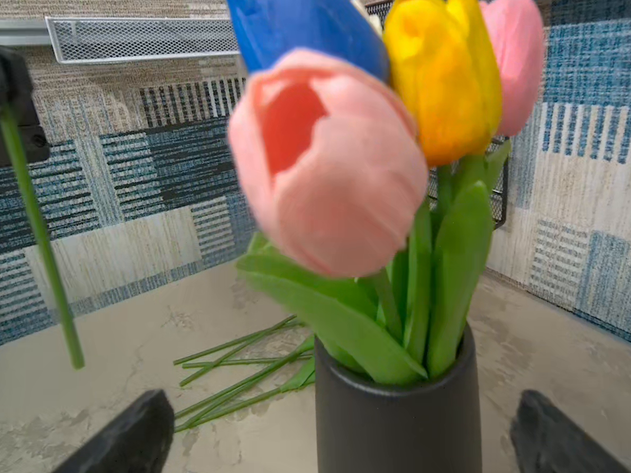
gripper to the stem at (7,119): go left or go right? left
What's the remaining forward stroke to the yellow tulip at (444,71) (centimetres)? 2.9 cm
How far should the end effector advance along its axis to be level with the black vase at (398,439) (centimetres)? 2.1 cm
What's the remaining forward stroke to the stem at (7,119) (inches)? 3.7 in
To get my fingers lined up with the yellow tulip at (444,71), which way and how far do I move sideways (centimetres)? right by 2.6 cm
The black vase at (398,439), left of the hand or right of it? right
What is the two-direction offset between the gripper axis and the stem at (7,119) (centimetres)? left by 14.3 cm, up by 5.1 cm
